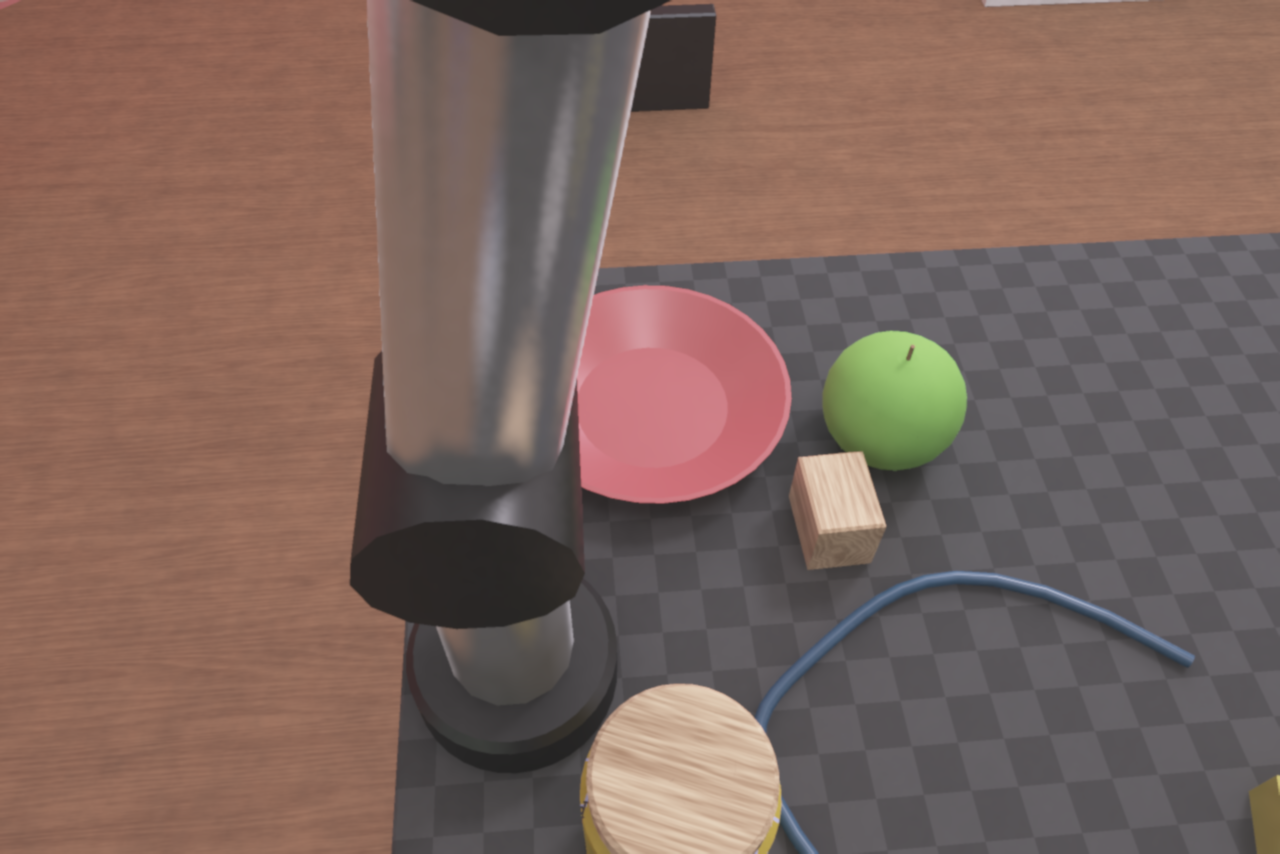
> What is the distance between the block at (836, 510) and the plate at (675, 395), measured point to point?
5.2 inches
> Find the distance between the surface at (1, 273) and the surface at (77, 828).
43.9 inches
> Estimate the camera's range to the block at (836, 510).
19.3 inches
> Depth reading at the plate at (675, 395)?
22.8 inches
